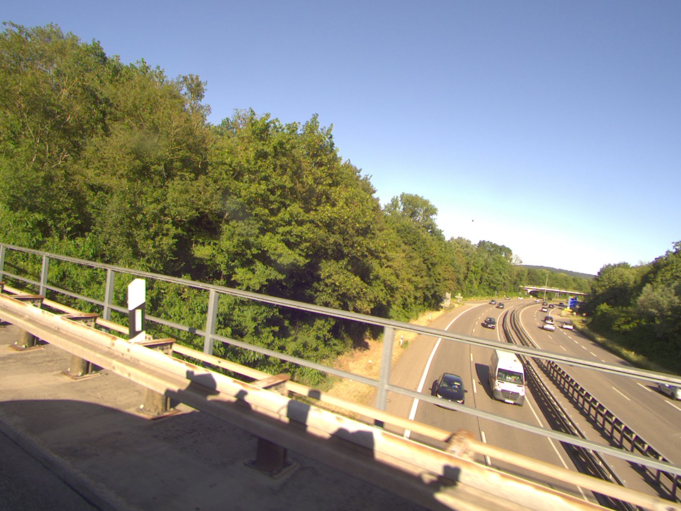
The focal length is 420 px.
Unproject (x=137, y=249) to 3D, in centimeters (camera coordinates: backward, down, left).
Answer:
(-1572, -20, 767)

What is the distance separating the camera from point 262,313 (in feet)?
67.1

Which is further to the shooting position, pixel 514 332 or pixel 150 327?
pixel 514 332

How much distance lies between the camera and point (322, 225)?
27.9 metres

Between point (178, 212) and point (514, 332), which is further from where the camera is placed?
point (514, 332)

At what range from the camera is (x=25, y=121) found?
16.4m

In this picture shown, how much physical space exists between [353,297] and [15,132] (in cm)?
1815

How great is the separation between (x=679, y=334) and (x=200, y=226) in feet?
206

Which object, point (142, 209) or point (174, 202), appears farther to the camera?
point (174, 202)

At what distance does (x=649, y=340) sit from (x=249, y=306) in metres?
64.4

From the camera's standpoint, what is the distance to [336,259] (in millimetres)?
31678

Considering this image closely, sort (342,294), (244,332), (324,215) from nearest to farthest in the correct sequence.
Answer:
(244,332)
(324,215)
(342,294)

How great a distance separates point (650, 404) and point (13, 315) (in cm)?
4112

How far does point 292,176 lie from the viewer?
2223cm

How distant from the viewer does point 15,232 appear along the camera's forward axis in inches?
606

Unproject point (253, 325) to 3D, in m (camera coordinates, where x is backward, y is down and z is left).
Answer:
(-19.09, 3.12, 4.03)

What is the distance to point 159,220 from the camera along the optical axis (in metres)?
17.5

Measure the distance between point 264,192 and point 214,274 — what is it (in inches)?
272

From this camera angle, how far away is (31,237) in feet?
49.2

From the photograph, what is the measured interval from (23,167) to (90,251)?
12.4ft

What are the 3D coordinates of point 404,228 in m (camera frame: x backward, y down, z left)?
(-74.05, -4.59, -11.19)

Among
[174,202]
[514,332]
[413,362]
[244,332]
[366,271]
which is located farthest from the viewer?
[514,332]

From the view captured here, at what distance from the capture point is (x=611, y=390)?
118ft
